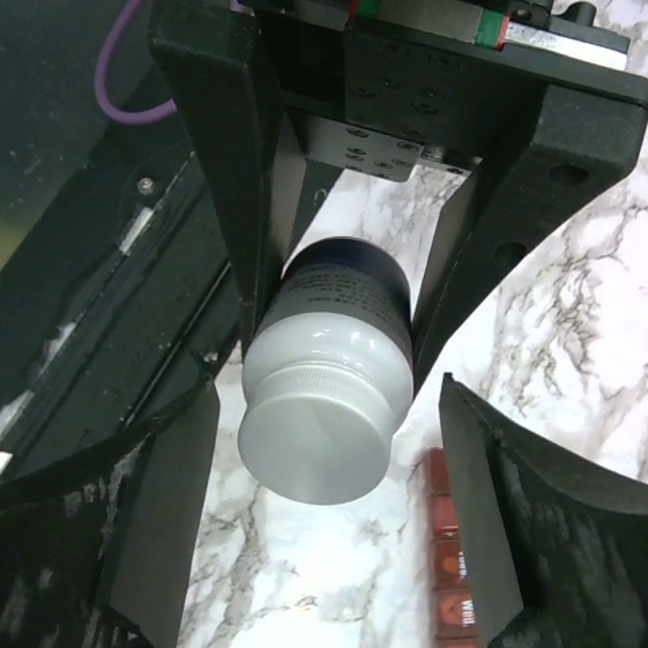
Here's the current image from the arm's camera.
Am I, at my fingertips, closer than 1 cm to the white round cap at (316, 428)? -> no
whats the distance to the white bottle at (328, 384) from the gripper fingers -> 0.02 m
